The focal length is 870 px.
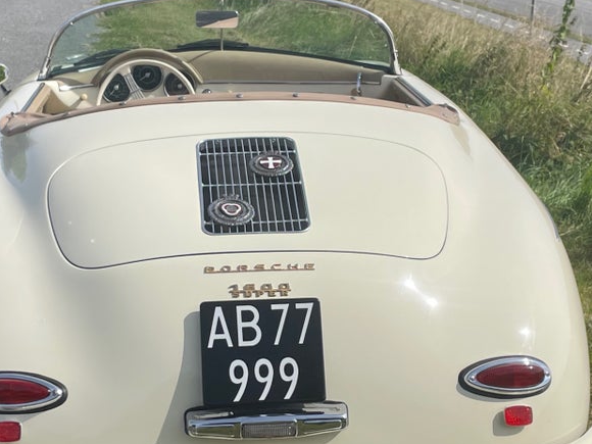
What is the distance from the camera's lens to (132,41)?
411cm

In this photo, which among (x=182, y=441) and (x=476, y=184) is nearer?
(x=182, y=441)

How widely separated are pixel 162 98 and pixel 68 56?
4.45ft

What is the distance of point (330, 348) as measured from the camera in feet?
6.66

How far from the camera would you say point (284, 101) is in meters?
2.76

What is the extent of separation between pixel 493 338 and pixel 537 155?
405 centimetres

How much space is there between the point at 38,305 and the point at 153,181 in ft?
1.52

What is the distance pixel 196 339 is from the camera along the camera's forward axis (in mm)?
2009

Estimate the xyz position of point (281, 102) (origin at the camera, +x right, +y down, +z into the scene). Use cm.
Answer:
(-5, -37, 275)

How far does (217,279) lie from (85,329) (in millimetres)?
337

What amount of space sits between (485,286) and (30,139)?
1.45m

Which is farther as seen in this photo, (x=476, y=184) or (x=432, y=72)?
(x=432, y=72)

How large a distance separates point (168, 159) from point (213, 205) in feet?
0.81

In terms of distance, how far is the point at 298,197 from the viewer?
231 cm

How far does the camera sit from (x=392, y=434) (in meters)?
2.00

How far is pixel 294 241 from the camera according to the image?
2.16 metres

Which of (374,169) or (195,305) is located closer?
(195,305)

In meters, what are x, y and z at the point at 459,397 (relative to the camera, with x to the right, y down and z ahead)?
(0.38, 0.41, 2.04)

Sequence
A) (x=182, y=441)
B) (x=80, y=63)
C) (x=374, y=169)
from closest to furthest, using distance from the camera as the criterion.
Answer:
(x=182, y=441) → (x=374, y=169) → (x=80, y=63)

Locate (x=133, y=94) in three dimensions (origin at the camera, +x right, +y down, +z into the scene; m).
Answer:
(-0.67, -0.53, 3.62)

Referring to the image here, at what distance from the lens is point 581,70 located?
6.64m

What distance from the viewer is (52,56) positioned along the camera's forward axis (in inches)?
151

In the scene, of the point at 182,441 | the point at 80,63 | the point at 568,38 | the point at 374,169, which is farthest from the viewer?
the point at 568,38
